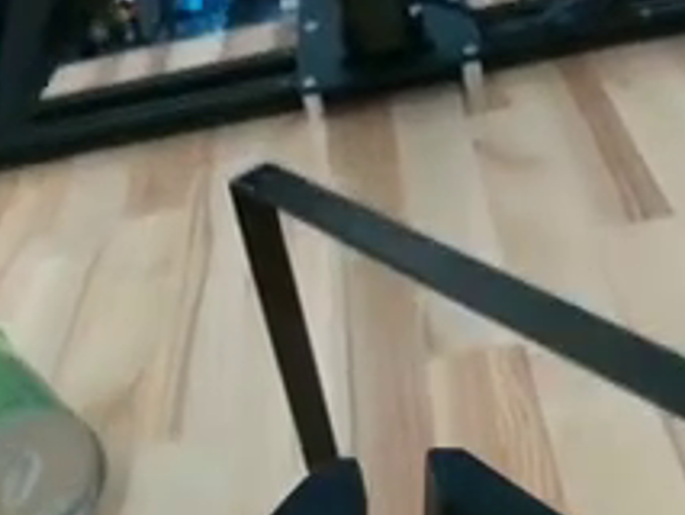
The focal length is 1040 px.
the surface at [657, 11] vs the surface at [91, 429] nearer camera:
The surface at [91, 429].
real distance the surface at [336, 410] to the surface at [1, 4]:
21.4 centimetres.
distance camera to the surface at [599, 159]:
59.4 centimetres.
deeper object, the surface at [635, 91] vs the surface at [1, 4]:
The surface at [635, 91].
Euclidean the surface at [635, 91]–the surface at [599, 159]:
8.4 centimetres.
